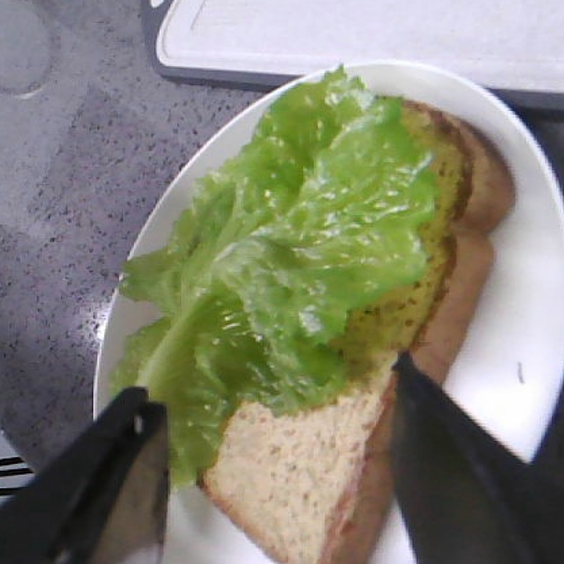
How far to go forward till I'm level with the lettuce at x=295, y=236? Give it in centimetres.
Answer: ~9.1 cm
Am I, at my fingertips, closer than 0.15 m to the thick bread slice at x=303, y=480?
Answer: yes
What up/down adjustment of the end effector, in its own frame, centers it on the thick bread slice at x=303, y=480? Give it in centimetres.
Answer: 5.6 cm down
